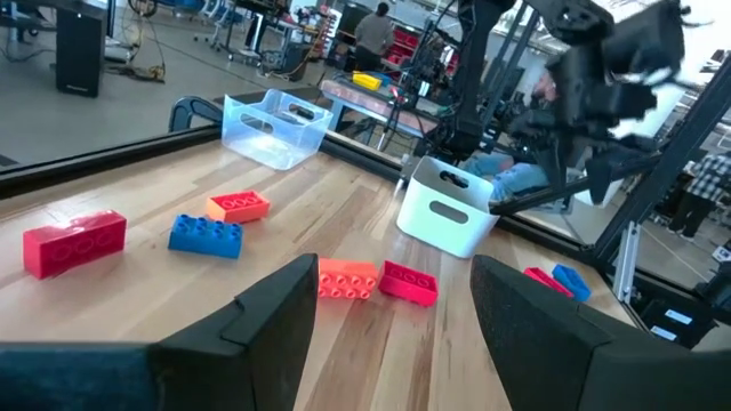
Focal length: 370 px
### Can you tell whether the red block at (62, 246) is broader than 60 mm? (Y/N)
N.

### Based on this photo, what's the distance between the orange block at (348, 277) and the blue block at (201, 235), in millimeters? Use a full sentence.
The distance of the orange block at (348, 277) from the blue block at (201, 235) is about 145 mm.

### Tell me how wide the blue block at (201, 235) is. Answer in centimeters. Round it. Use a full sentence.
The estimated width of the blue block at (201, 235) is 3 cm.

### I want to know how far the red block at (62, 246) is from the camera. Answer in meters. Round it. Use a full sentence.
Relative to the camera, the red block at (62, 246) sits at a depth of 0.27 m.

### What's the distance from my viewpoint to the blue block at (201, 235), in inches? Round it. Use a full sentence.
The camera sees the blue block at (201, 235) at a depth of 14 in.

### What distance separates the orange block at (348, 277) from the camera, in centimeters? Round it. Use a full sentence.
From the viewpoint of this photo, the orange block at (348, 277) is 36 cm away.

